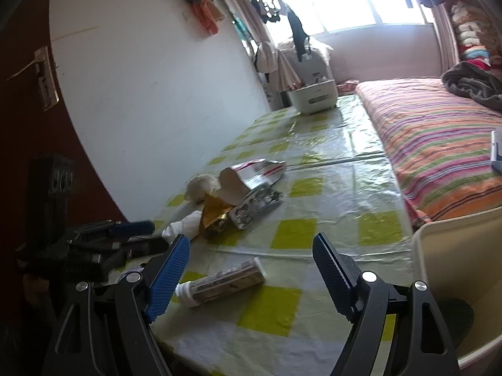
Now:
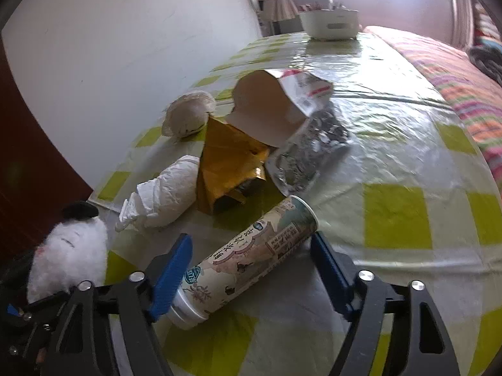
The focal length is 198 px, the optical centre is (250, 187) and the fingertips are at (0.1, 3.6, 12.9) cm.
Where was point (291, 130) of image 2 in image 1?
[243, 197]
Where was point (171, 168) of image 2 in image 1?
[188, 216]
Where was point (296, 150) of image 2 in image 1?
[247, 206]
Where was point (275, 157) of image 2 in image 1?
[235, 210]
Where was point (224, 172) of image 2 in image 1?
[211, 217]
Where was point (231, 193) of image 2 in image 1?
[213, 227]
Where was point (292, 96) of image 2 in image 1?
[246, 179]
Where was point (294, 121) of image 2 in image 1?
[245, 192]
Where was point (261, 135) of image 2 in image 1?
[230, 200]
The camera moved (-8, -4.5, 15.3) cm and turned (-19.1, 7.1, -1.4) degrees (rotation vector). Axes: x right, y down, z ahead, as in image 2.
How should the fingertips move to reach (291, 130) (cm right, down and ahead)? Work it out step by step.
Match in image 1: (243, 197)
Lens distortion: small
Corrected for the turn = (243, 197) rotated by (19.1, -7.1, 1.4) degrees = (218, 129)
Shift in x = 218 − 291 = -73 px
Pixels from centre = 218 − 250 = -32 px
Depth = (focal length × move right − pixels from centre × move ahead) ÷ shift = (198 × (-8) − (-32) × 15.3) ÷ (-73) = (-1584 − (-489.6)) ÷ (-73) = -1094.4 ÷ (-73) = 15.0 cm
Right of the camera ≈ 3.2 cm
Down from the camera ≈ -4.5 cm
From the fingertips = (right, down, depth) − fingertips = (3.2, -4.5, 15.0) − (0.1, 3.6, 12.9) = (3.1, -8.1, 2.1) cm
If I closed now, would that point be between the fingertips? no
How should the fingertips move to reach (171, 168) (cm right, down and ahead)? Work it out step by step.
Match in image 1: (188, 216)
Lens distortion: too large to triangulate
Depth by eye ≈ 16.1 cm
Right of the camera ≈ -6.9 cm
Down from the camera ≈ -1.7 cm
From the fingertips = (right, down, depth) − fingertips = (-6.9, -1.7, 16.1) − (0.1, 3.6, 12.9) = (-7.0, -5.3, 3.2) cm
If I closed now, would that point be between the fingertips? no
